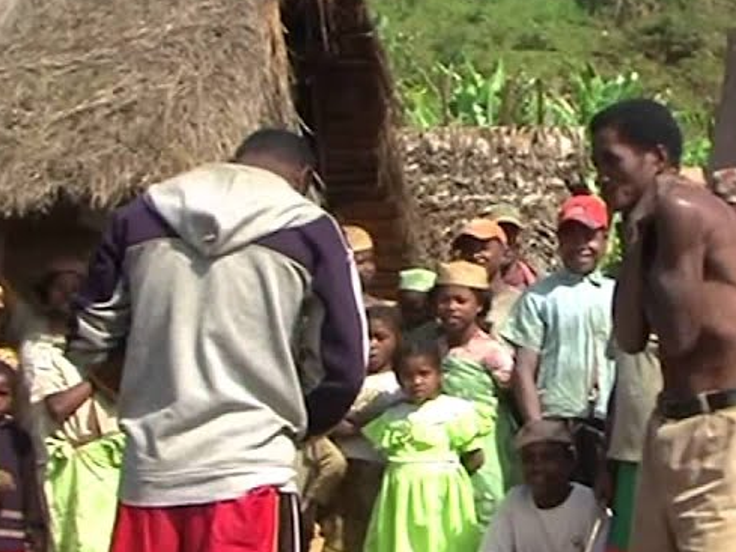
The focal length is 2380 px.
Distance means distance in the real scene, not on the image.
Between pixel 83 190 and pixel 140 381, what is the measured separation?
16.5 ft

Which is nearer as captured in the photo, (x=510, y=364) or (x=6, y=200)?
(x=510, y=364)

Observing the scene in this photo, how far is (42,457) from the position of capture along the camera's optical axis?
8.62 metres

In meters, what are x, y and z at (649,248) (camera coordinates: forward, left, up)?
(5.80, -0.69, 0.07)

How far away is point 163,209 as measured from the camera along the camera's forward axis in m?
5.34

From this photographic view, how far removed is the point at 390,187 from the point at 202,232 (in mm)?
8708

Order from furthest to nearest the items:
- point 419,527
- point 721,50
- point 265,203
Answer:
point 721,50 > point 419,527 > point 265,203

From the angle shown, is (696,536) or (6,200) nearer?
(696,536)

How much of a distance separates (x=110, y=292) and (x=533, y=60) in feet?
88.8

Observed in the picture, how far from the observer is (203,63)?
10.9m

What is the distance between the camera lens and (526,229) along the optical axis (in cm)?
1786

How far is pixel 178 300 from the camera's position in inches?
208

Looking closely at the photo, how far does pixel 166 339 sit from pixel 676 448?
52.4 inches

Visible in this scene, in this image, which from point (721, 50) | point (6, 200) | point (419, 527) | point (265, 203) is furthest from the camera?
point (721, 50)

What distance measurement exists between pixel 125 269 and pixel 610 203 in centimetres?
135

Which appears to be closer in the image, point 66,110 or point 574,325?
point 574,325

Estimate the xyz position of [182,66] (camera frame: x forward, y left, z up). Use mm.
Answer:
(10807, 837, 945)

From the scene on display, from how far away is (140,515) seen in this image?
5314mm

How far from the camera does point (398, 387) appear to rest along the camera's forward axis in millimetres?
8834

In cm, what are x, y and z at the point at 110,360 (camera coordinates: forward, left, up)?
(544, 59, -19)

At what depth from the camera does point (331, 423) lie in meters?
5.42

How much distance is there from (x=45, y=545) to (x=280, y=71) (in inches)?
143

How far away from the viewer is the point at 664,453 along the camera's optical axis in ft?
19.1
